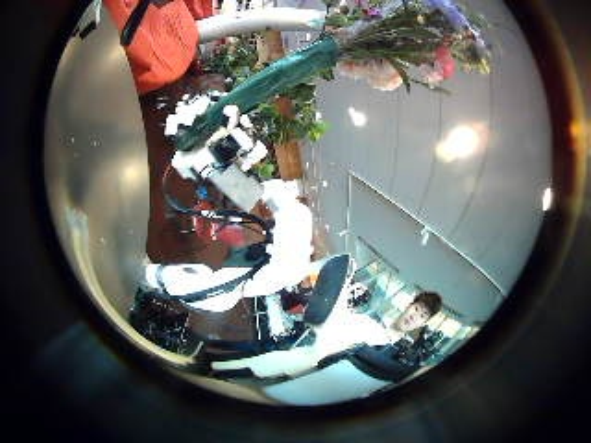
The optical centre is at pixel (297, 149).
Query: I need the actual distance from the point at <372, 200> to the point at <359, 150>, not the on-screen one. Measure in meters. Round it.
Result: 0.97 meters.
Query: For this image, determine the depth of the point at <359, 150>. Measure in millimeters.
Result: 2506 millimeters.
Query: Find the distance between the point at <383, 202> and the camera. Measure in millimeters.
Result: 2039 millimeters.
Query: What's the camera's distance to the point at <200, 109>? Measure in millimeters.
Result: 161 millimeters.
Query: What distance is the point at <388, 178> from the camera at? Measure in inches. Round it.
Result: 75 inches.
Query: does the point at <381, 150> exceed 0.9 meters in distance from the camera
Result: Yes.
